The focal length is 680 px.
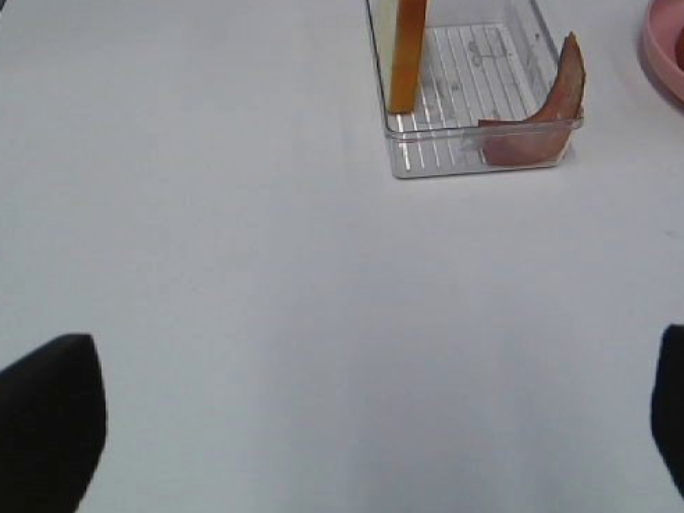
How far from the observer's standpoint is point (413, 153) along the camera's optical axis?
0.475 m

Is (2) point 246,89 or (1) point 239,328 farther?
(2) point 246,89

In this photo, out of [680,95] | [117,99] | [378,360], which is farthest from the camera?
[117,99]

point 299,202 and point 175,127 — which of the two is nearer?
point 299,202

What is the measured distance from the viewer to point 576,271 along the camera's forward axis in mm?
431

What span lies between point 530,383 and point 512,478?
5.5 cm

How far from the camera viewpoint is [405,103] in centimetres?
50.9

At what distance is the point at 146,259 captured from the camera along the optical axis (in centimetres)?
45.1

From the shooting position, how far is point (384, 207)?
46.7 centimetres

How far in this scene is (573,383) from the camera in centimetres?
38.8

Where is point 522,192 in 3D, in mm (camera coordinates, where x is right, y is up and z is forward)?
(126, 44, 471)

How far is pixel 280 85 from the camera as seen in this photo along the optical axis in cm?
54.6

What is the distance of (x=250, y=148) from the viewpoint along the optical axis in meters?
0.506

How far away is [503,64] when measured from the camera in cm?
55.2

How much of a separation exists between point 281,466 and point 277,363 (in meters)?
0.058

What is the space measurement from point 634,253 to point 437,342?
14.6cm

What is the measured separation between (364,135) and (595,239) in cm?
18.1

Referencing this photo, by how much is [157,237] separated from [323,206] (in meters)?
0.111

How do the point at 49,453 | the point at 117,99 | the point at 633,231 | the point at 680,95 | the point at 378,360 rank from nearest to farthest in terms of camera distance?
1. the point at 49,453
2. the point at 378,360
3. the point at 633,231
4. the point at 680,95
5. the point at 117,99

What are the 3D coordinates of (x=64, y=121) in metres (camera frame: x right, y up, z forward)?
(-0.210, 0.103, 0.529)

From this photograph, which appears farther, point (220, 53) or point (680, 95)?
point (220, 53)

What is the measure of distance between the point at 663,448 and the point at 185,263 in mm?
364

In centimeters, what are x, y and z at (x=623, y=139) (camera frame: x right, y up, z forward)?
(20.9, 8.6, 49.6)
